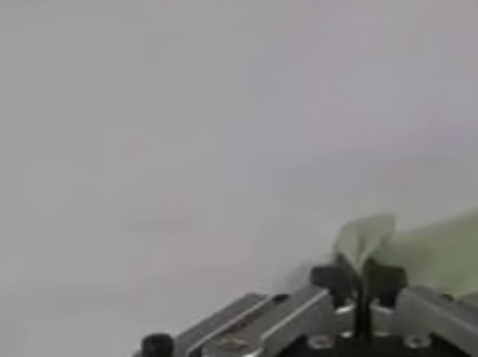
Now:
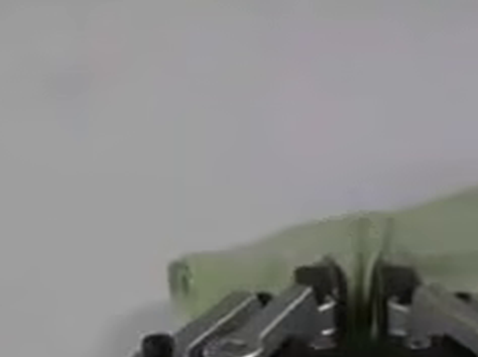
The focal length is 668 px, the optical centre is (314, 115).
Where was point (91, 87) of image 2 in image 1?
[194, 239]
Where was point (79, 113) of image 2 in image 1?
[180, 305]
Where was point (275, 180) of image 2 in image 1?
out of view
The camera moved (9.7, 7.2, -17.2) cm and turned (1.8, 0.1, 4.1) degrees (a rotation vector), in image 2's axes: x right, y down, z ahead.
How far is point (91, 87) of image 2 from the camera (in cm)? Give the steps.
In image 1: (194, 239)
Lens distortion: small
With the camera's turn undone = (194, 239) rotated by (-1.8, -0.1, -4.1) degrees = (202, 269)
Shift in y = 269 - 87 = 182 px
Pixels from centre = 269 - 115 = 154 px
Depth = (focal length * move down - pixels from centre * move ahead) / shift = (668 * 7.2 - 154 * (-17.2)) / 182 = (4809.6 - (-2648.8)) / 182 = 7458.4 / 182 = 41.0 cm
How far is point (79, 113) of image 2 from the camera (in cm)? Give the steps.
In image 1: (180, 305)
Lens distortion: small
With the camera's turn undone = (180, 305) rotated by (-1.8, -0.1, -4.1) degrees = (192, 337)
Shift in y = 337 - 113 = 224 px
Pixels from centre = 337 - 115 = 222 px
Depth = (focal length * move down - pixels from centre * move ahead) / shift = (668 * 7.2 - 222 * (-17.2)) / 224 = (4809.6 - (-3818.4)) / 224 = 8628 / 224 = 38.5 cm
